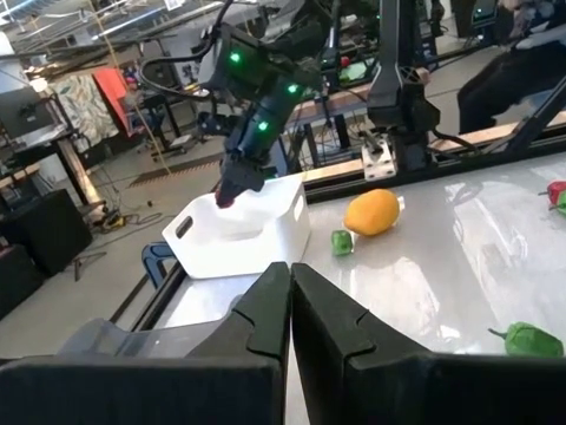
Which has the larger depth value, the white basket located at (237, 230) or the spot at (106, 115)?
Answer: The spot at (106, 115)
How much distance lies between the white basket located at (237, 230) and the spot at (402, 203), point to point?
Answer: 0.26 metres
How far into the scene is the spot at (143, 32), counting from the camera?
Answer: 4.50 metres
